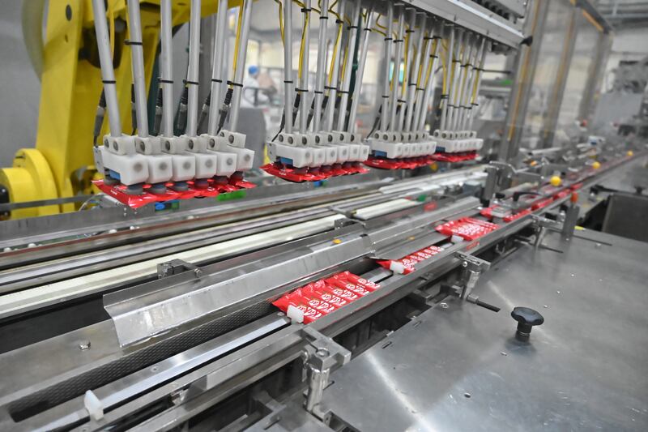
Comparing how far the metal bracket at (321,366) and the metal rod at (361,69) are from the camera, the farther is the metal rod.
